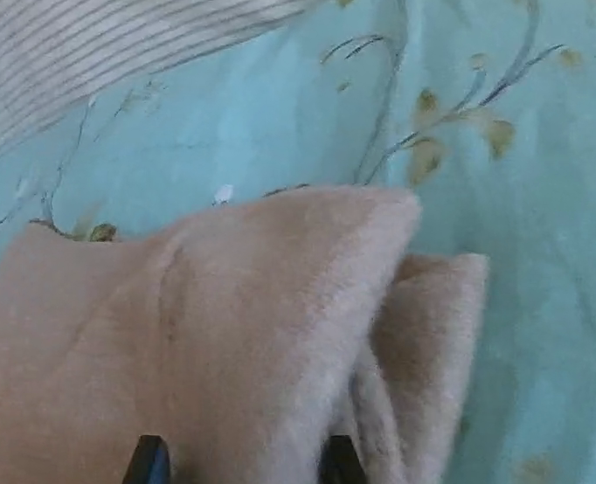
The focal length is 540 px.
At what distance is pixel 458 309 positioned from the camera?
144 mm

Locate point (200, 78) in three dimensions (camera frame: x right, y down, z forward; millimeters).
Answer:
(-63, -111, 348)

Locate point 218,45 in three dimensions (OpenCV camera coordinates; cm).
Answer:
(-5.7, -15.1, 38.9)

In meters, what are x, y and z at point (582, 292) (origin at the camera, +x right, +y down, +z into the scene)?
(0.081, 0.012, 0.138)

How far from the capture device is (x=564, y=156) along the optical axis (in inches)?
6.50

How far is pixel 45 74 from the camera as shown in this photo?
1.378 feet

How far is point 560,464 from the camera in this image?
0.116 meters

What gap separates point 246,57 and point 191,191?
0.106m

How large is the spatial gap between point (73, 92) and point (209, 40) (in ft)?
0.452

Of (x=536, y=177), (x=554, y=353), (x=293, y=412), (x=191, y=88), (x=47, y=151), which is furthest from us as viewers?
(x=47, y=151)

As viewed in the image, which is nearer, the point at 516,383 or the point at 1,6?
the point at 516,383

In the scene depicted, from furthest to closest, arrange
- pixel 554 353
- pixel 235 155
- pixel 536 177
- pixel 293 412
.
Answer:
pixel 235 155, pixel 536 177, pixel 554 353, pixel 293 412

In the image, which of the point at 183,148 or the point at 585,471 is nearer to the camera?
the point at 585,471

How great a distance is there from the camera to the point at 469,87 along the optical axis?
208mm

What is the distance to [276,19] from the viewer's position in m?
0.363

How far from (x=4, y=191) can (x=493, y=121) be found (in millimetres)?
422

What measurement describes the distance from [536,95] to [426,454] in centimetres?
13.8

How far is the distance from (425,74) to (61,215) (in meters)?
0.263

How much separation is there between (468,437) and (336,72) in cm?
19.9

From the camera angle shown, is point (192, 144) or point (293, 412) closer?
point (293, 412)

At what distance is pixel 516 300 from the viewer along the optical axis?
0.492ft

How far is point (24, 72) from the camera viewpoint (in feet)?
1.372

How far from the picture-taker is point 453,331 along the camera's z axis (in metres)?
0.141
